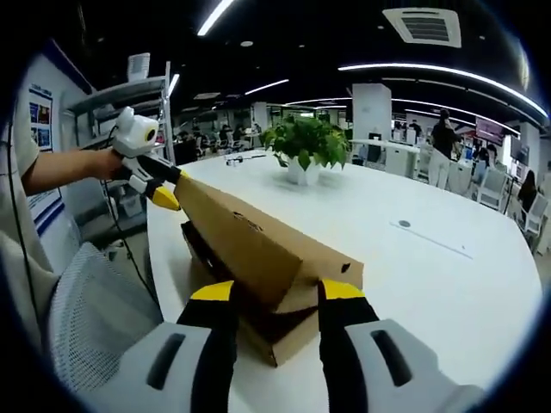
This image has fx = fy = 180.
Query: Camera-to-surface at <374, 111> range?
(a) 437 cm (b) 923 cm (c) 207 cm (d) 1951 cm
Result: (a)
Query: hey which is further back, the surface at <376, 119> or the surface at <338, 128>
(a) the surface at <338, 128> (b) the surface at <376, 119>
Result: (b)
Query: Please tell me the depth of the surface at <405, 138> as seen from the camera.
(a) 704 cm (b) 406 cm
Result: (b)
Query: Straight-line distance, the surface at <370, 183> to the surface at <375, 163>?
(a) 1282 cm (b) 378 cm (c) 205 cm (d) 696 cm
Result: (b)
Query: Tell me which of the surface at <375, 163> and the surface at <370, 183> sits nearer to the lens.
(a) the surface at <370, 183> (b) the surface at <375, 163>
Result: (a)
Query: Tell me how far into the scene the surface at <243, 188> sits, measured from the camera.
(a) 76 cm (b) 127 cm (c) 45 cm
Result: (a)
